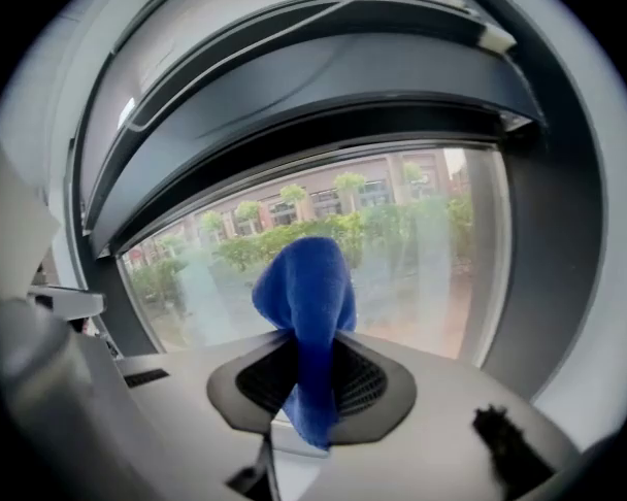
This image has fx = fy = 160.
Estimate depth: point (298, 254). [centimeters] 10.1 cm
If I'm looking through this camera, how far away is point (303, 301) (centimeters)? 9.3 cm
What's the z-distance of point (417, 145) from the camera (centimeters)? 11.7 cm
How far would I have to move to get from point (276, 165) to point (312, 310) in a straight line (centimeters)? 12.7 cm
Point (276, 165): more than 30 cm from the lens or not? no
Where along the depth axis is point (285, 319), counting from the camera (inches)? 4.1 in
